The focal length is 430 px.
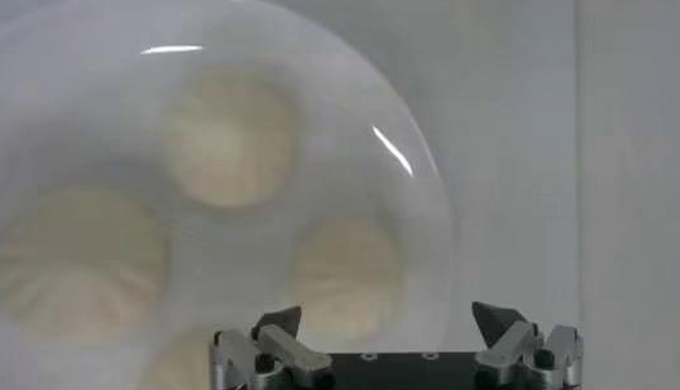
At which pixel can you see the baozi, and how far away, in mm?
[349, 277], 298 mm

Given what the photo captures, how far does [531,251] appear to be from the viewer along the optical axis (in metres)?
0.370

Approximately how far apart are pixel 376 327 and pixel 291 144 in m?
0.141

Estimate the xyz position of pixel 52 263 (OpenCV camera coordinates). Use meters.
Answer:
(-0.152, 0.036, 0.233)

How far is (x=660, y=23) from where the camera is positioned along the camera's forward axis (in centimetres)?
39.2

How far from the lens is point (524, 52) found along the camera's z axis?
0.387 m

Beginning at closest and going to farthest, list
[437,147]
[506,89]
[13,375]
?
[13,375] < [437,147] < [506,89]

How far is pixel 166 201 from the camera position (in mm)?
258

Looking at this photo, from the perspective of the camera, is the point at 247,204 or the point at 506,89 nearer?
the point at 247,204

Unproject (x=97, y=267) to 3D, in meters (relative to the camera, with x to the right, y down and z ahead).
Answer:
(-0.133, 0.040, 0.240)

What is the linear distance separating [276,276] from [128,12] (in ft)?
0.565

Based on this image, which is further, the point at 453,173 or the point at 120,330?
the point at 453,173

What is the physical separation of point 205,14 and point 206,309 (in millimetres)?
175

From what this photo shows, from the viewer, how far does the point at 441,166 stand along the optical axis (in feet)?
1.118

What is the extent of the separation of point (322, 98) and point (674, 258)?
1.130ft

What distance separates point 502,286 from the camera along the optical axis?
13.94 inches

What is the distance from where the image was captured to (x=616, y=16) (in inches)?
15.79

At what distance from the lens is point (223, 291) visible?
26.5cm
